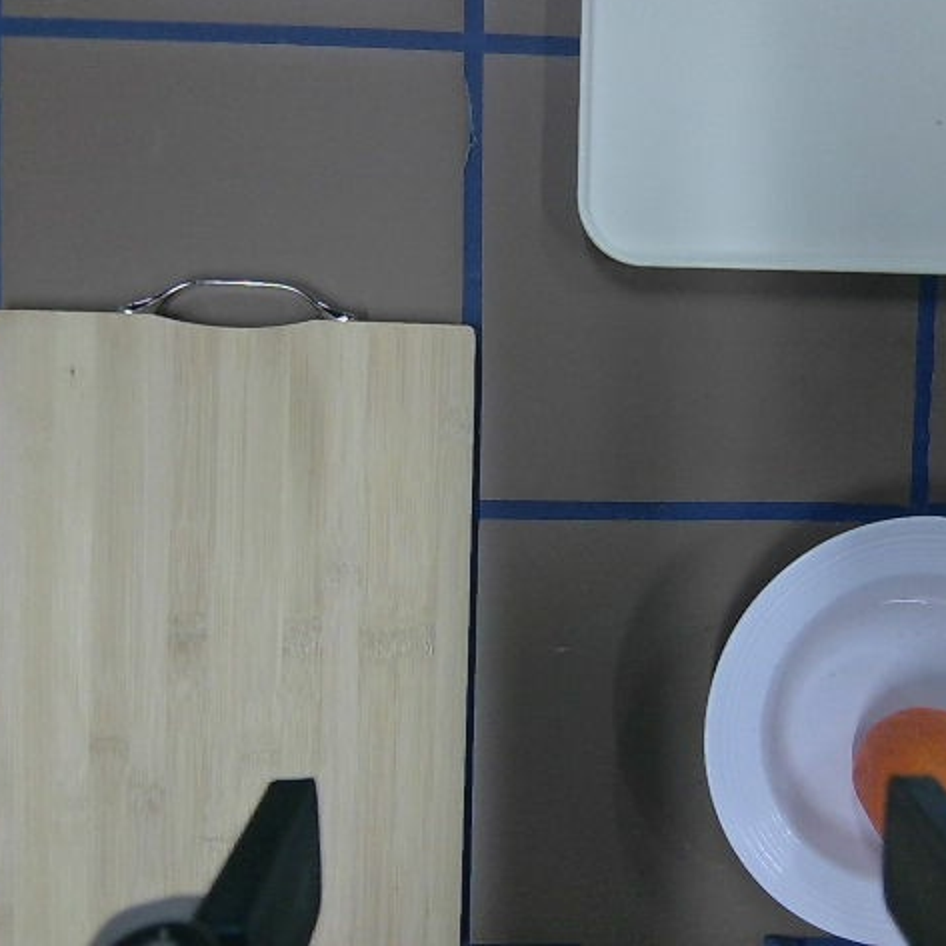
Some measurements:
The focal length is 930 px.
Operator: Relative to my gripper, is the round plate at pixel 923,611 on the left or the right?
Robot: Right, I think.
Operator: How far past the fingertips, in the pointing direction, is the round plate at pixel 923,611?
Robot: The round plate at pixel 923,611 is 0.32 m ahead.
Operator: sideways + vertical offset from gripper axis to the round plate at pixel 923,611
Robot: It's 0.20 m to the right and 0.05 m down.
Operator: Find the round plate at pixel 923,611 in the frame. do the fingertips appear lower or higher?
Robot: The fingertips are lower in the frame.
